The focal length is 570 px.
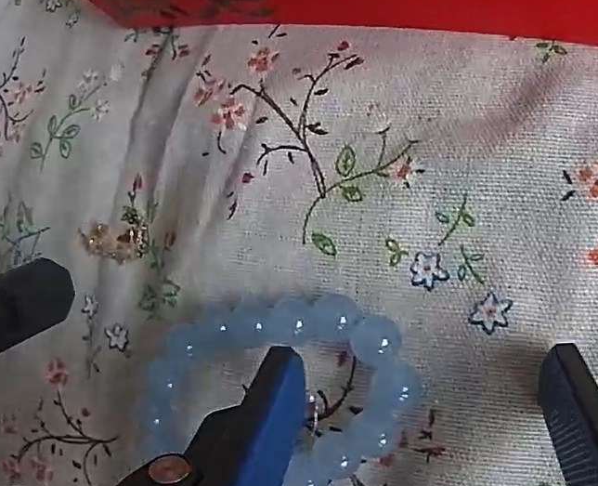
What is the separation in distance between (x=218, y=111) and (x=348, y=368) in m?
0.083

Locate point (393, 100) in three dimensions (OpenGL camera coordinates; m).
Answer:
(0.023, 0.036, -0.142)

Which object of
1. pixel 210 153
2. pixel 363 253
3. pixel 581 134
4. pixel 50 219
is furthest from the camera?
pixel 50 219

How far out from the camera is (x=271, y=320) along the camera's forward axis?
14.3 centimetres

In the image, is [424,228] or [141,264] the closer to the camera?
[424,228]

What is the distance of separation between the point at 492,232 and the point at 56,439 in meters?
0.159

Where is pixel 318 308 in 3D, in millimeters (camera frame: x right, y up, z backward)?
(4, -16, -138)

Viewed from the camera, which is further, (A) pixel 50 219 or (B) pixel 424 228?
(A) pixel 50 219

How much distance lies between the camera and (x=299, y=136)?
151mm

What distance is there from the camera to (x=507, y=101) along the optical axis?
12.8 centimetres

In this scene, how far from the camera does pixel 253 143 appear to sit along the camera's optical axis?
0.514 feet

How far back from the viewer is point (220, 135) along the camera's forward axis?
0.538 feet

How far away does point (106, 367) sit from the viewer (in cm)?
17.9

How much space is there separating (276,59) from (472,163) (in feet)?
0.224

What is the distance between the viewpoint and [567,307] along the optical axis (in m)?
0.114

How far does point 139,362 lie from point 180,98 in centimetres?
8.3

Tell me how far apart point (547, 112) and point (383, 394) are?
0.076 metres

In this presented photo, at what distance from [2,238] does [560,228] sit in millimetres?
209

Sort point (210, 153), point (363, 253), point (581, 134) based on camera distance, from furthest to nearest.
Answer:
point (210, 153), point (363, 253), point (581, 134)

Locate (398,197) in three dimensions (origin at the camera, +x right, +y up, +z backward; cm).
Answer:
(2.4, 1.1, -13.6)

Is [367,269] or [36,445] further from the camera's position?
[36,445]

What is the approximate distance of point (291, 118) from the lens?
0.153 m

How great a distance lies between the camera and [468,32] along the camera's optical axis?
137 millimetres
